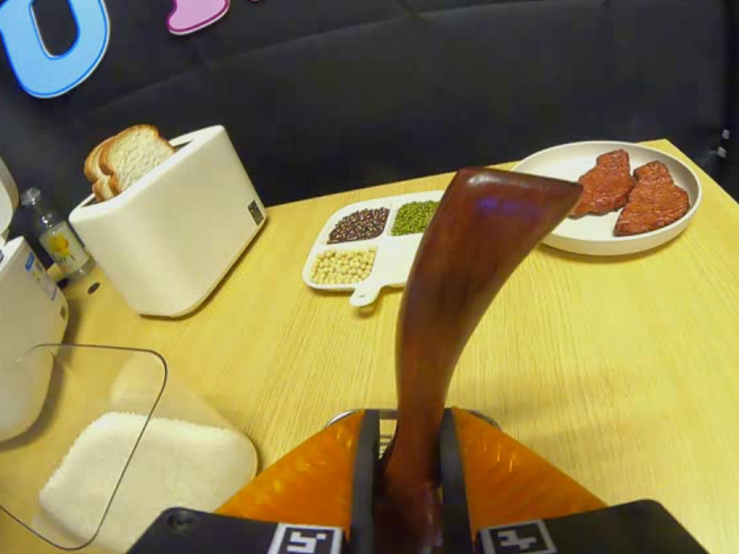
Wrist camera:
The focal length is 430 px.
Which has more distance from the camera: the divided seed tray seen at [370, 243] or the small bottle seen at [57, 239]? Answer: the small bottle
Give the depth of the dark wooden spoon seen at [469, 272] relative to the camera. I need it in centimeters. Answer: approximately 8.8 centimeters
Less than 20 centimeters between the lens and the white toaster seen at [172, 226]? (yes/no) Answer: no
